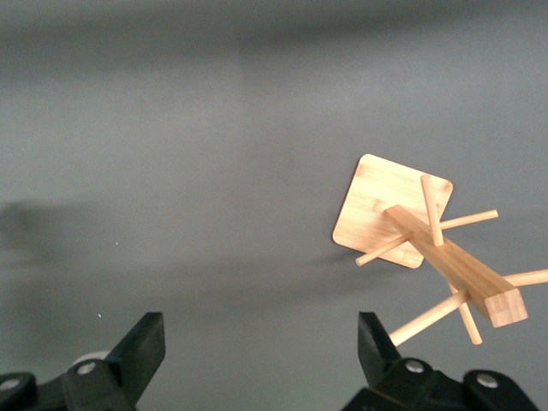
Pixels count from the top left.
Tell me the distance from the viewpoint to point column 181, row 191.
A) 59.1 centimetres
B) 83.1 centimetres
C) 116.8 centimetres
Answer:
A
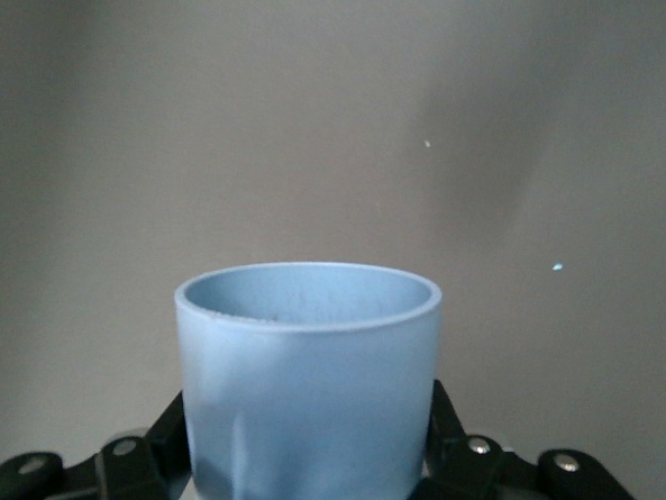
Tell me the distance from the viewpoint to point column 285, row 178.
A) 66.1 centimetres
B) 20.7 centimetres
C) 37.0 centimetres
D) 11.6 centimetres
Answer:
C
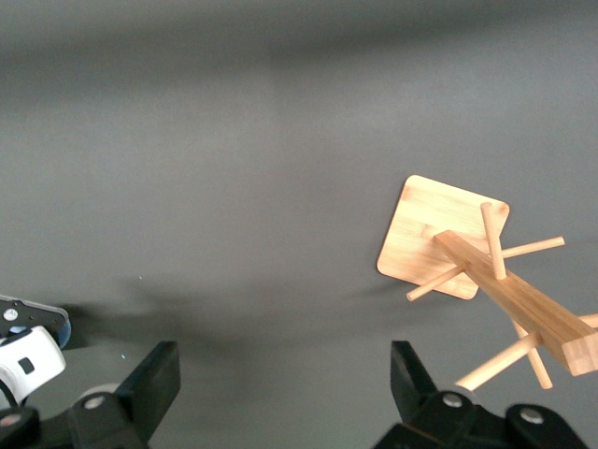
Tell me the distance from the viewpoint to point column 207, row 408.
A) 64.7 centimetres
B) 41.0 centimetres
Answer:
A
